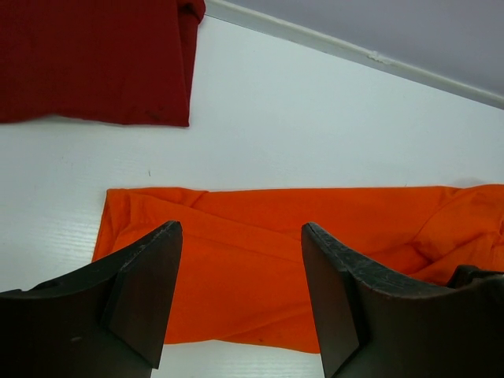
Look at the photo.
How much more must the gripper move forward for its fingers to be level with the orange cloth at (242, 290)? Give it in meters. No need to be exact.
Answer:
0.05 m
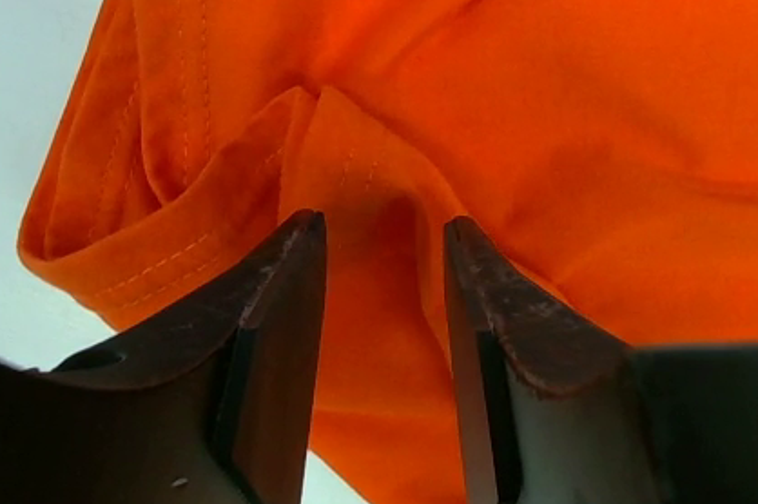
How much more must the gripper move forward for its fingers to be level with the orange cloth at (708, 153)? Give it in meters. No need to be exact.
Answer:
0.04 m
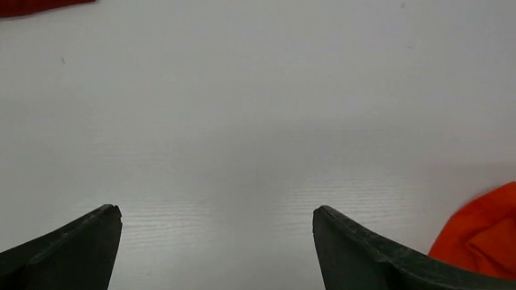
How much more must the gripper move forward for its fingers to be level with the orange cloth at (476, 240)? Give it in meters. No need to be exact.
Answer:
0.07 m
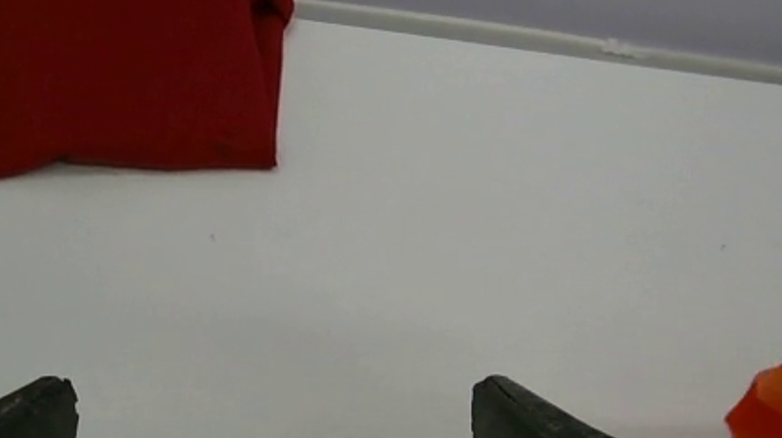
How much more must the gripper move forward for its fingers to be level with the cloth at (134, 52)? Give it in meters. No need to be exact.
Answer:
0.39 m
